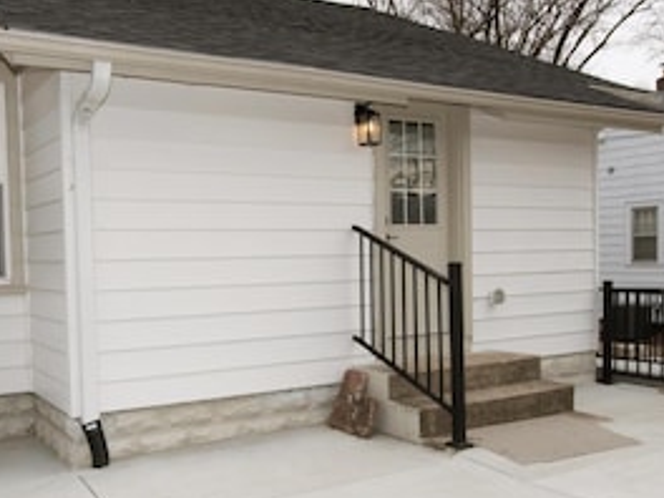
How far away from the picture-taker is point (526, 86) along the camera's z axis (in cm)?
676

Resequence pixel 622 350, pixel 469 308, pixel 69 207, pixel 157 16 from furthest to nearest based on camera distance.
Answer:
pixel 622 350 > pixel 469 308 > pixel 157 16 > pixel 69 207

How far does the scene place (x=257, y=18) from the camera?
6.62 m

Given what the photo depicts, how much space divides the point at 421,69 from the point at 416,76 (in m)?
0.40

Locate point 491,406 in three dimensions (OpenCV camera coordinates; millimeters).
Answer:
(1139, 1167, 5348)

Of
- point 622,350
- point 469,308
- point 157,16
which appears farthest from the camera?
point 622,350

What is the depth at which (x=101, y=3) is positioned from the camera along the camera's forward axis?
538 centimetres

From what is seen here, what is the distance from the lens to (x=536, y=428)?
5318 millimetres

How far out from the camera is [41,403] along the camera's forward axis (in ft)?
16.3

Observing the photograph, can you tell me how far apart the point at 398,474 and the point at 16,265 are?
306 centimetres

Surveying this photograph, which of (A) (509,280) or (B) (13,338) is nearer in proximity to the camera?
(B) (13,338)

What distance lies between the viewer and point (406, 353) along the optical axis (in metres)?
5.60

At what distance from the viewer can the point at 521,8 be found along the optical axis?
17.1 m

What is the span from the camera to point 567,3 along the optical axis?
17068mm

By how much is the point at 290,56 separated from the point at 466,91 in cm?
156

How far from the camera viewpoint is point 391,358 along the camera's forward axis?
5512 mm

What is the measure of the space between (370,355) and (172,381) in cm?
168

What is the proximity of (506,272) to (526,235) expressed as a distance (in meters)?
0.45

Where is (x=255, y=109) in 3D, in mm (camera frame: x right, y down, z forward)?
(-586, -1004, 5199)

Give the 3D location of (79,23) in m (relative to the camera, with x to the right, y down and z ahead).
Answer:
(-1.61, -1.41, 4.40)

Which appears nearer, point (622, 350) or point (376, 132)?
point (376, 132)

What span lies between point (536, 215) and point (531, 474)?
3.13 meters
